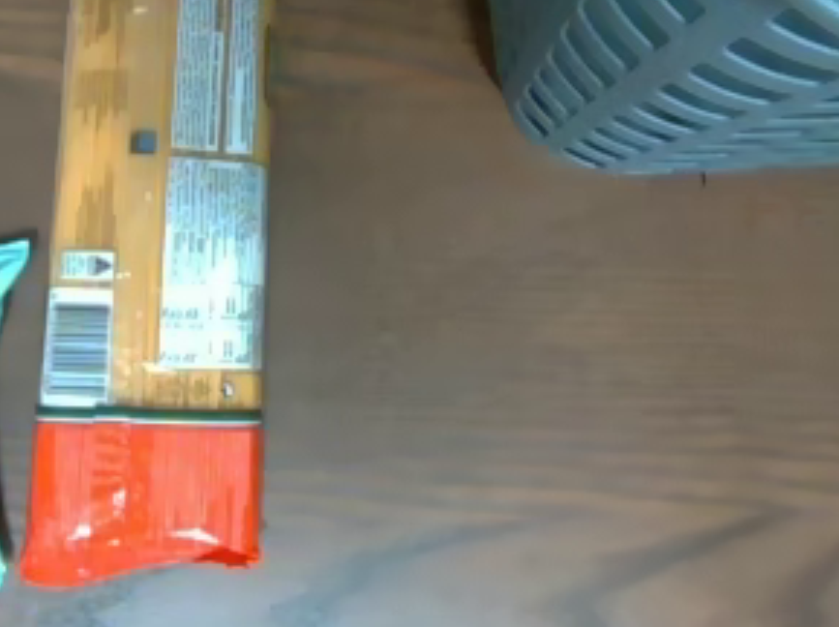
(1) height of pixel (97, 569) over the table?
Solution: 0.6 in
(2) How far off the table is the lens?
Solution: 15.5 in
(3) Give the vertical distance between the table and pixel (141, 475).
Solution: 1.2 in
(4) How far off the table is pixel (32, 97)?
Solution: 0.0 in
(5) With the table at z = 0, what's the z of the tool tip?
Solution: 11.6 in
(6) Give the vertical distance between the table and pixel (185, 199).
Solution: 1.4 in
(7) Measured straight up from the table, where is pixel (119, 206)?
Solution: 1.3 in
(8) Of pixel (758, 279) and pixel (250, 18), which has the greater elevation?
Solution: Pixel (250, 18)
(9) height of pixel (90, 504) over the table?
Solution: 1.1 in
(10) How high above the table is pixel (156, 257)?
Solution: 1.3 in
